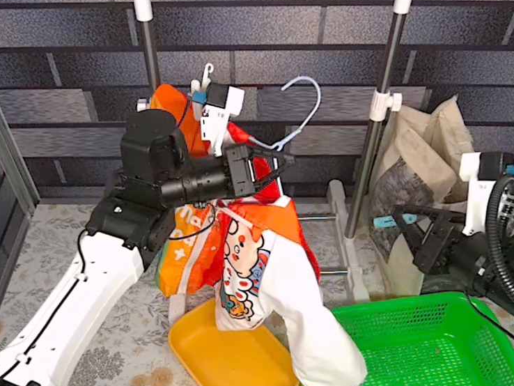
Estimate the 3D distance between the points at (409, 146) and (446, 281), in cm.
27.1
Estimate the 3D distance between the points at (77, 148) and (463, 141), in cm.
82.5
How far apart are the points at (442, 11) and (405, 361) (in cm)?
65.6
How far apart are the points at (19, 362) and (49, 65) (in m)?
0.733
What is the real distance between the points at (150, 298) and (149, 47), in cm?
50.9
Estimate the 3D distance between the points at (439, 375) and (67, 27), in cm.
94.9
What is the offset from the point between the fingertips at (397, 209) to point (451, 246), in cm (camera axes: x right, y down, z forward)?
3.5, 4.7, -8.6
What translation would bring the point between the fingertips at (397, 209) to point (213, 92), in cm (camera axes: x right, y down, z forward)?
-23.3, -14.6, -0.8
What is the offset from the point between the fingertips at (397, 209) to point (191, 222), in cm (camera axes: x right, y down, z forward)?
-27.8, 1.0, 14.1
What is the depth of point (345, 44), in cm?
97.5
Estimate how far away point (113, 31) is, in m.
0.947
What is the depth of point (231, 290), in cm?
80.1
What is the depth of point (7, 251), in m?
1.183
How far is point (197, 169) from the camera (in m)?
0.624
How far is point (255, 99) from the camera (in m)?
1.068
